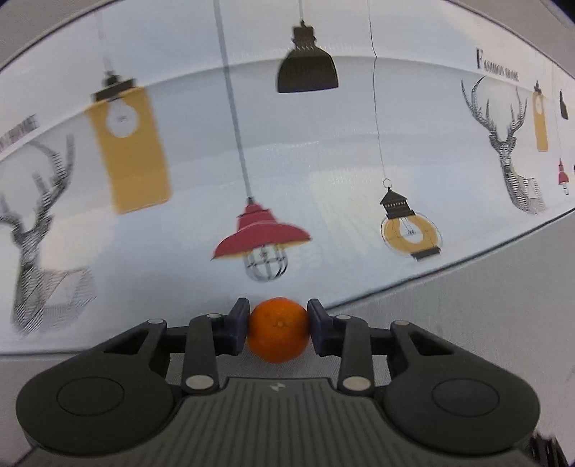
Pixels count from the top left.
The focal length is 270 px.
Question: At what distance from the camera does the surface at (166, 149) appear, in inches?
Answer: 8.2 in

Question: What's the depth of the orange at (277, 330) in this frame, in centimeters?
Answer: 12.3 cm

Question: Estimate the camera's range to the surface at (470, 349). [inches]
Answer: 6.5 in

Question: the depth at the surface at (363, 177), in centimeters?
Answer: 24.6 cm

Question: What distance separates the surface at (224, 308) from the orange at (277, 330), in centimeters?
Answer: 7.3 cm

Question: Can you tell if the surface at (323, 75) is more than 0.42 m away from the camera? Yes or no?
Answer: no

